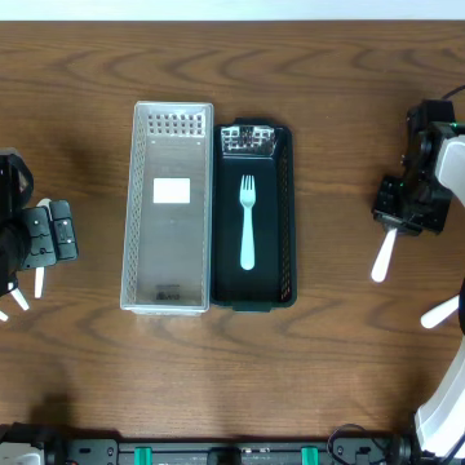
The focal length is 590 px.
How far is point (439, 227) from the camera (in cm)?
84.5
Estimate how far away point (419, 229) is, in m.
0.867
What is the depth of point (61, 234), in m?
0.647
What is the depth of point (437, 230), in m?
0.843
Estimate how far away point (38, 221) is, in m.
0.623
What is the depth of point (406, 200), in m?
0.818
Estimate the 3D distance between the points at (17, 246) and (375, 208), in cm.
52.5
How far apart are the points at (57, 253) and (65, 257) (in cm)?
1.2
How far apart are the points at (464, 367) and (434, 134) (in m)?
0.273
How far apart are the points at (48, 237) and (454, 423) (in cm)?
47.3
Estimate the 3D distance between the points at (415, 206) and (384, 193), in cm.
6.6
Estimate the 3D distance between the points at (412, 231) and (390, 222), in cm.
3.5
